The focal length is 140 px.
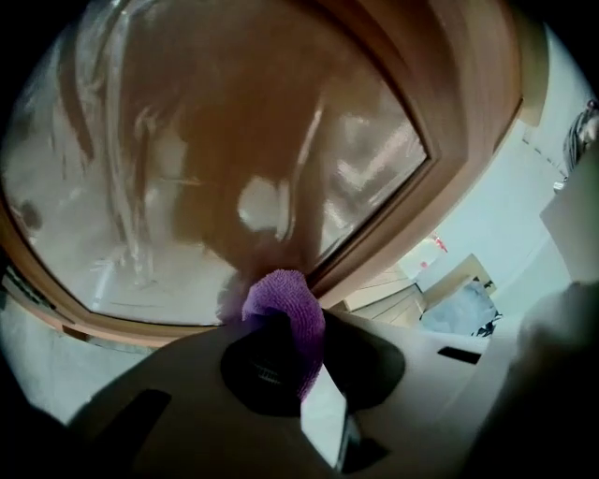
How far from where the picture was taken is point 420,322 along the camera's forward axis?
116.5 cm

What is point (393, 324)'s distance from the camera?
0.839m

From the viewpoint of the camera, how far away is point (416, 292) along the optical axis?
1.544m

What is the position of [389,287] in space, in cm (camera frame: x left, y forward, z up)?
(-65.7, 95.7, -35.8)

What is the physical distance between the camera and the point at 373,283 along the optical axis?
2.798ft

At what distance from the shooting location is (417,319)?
3.728 feet

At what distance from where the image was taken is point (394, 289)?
985 mm

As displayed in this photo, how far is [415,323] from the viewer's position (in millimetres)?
1057

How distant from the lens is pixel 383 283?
0.940 meters

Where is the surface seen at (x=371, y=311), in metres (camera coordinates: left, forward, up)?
(-0.418, 0.778, -0.436)

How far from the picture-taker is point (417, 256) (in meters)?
1.296
